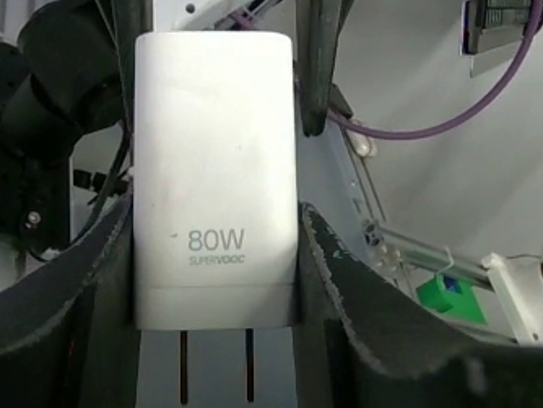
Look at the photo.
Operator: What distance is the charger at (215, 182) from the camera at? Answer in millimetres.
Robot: ~120 millimetres.
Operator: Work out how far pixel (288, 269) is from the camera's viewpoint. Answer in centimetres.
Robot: ~12.1 centimetres.
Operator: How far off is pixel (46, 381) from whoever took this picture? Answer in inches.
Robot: ~2.8 inches.
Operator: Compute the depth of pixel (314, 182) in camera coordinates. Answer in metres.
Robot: ~0.832 metres.
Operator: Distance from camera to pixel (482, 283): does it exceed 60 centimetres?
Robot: Yes.
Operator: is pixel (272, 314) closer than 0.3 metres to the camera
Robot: Yes.
